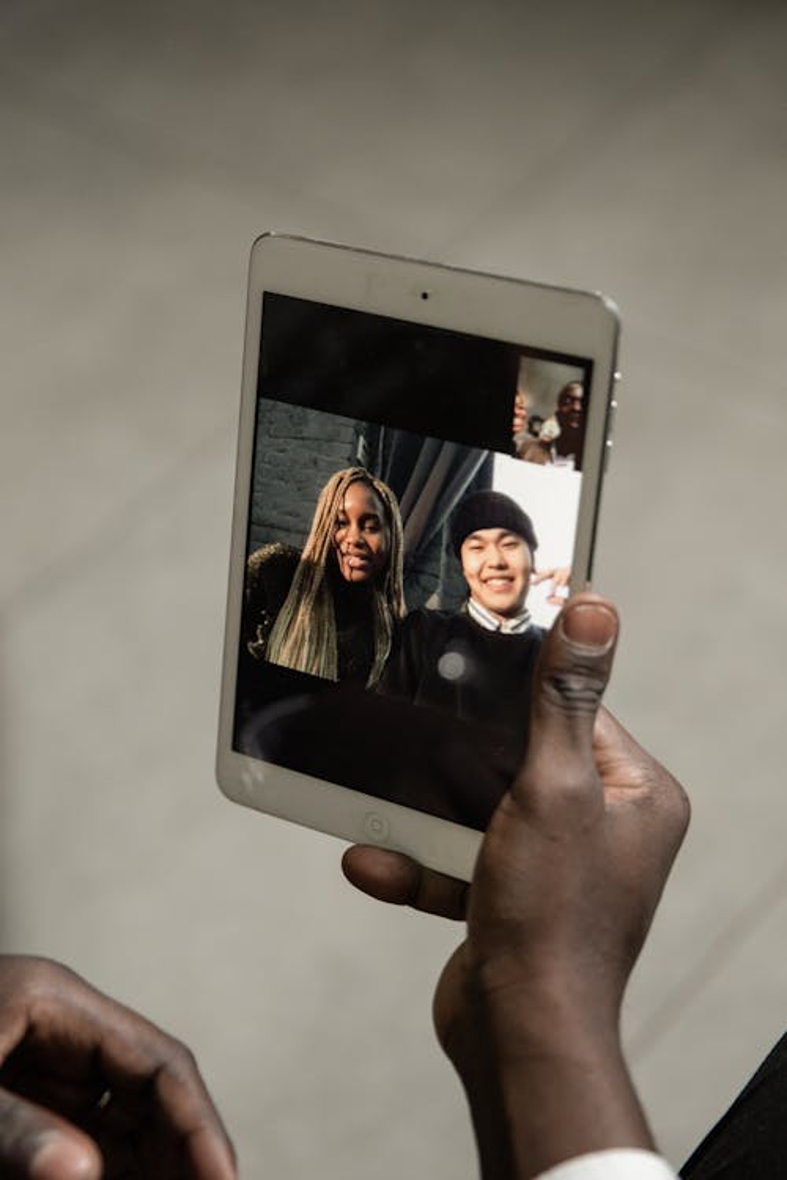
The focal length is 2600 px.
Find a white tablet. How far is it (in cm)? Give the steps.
Position in the image: (402, 537)
Edge pixels: (359, 839), (439, 268)
Size in pixels = sqrt((439 - 359)^2 + (839 - 268)^2) = 577 px
True size ≈ 19.5 cm
Depth = focal length * true size / size in pixels = 2600 * 19.5 / 577 = 87.9 cm
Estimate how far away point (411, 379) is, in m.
0.870
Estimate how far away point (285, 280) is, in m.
0.899
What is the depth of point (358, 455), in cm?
88.0
